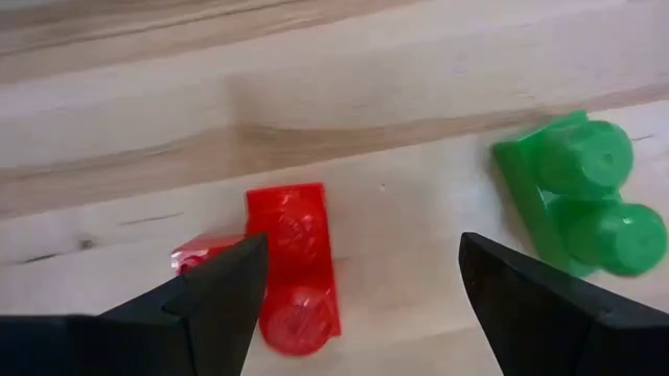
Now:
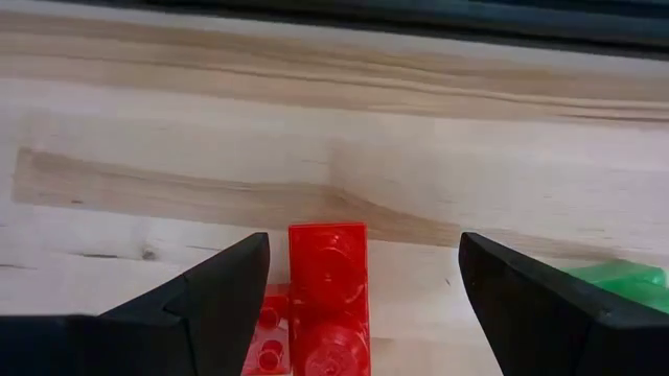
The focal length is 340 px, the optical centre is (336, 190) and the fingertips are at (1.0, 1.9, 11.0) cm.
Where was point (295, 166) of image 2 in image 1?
[201, 115]
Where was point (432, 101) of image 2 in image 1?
[319, 8]
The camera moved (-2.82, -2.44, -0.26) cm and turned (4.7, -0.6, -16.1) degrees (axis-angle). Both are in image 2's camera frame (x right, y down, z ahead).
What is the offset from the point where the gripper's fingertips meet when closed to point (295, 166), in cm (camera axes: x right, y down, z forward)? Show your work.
Match in image 1: (201, 115)
Lens distortion: small
Corrected for the turn = (201, 115) rotated by (-4.7, 0.6, 16.1) degrees = (229, 111)
Disparity in x = 229 - 295 = -66 px
Pixels from centre = 229 - 336 = -107 px
Depth = (focal length * move right - pixels from centre * move ahead) / disparity = (340 * (-2.82) - (-107) * (-0.26)) / (-66) = (-958.8 - 27.82) / (-66) = -986.62 / (-66) = 14.9 cm
Right of the camera = (x - centre x) * depth / focal length = (295 - 336) * 14.9 / 340 = -1.8 cm
Down from the camera = (y - centre y) * depth / focal length = (166 - 190) * 14.9 / 340 = -1.1 cm
From the fingertips = (right, down, depth) - fingertips = (-1.8, -1.1, 14.9) - (1.0, 1.9, 11.0) = (-2.8, -3.0, 3.9) cm
Is that point where the fingertips would close? no
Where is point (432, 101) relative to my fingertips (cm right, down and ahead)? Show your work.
Match in image 1: (319, 8)
Lens distortion: small
Corrected for the turn = (319, 8) rotated by (-4.7, 0.6, 16.1) degrees = (368, 45)
Disparity in x = 368 - 432 = -64 px
Pixels from centre = 368 - 336 = 32 px
Depth = (focal length * move right - pixels from centre * move ahead) / disparity = (340 * (-2.82) - 32 * (-0.26)) / (-64) = (-958.8 - (-8.32)) / (-64) = -950.48 / (-64) = 14.9 cm
Right of the camera = (x - centre x) * depth / focal length = (432 - 336) * 14.9 / 340 = 4.2 cm
Down from the camera = (y - centre y) * depth / focal length = (101 - 190) * 14.9 / 340 = -3.9 cm
From the fingertips = (right, down, depth) - fingertips = (4.2, -3.9, 14.9) - (1.0, 1.9, 11.0) = (3.2, -5.8, 3.9) cm
Is that point where the fingertips would close? no
